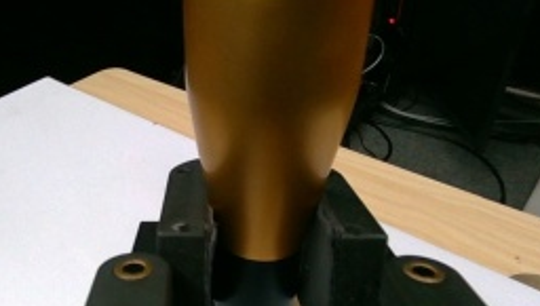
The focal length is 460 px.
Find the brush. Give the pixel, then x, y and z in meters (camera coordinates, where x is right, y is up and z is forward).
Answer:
(275, 121), at (0.001, 0.004, 0.066)

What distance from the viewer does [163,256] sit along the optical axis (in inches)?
2.77

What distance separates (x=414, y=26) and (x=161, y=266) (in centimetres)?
174.3

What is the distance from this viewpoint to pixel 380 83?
5.631 feet

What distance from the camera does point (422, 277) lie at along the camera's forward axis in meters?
0.070

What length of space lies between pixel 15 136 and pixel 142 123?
131 mm

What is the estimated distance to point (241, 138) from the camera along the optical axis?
0.224 feet

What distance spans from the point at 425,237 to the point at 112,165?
265mm

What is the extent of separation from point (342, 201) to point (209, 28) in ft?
0.129

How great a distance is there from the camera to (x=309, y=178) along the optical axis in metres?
0.076

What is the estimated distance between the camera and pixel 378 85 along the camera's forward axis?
5.631ft

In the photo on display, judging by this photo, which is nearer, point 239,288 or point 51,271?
point 239,288

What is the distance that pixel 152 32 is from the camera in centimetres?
122.6

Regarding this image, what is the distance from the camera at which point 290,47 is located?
6.0cm

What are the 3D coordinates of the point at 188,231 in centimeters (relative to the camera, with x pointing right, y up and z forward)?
(-1.3, -1.2, 7.2)

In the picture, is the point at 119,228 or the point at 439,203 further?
the point at 439,203

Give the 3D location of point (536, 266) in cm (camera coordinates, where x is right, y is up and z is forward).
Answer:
(18.2, -7.9, 34.2)

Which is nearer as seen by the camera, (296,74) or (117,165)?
(296,74)
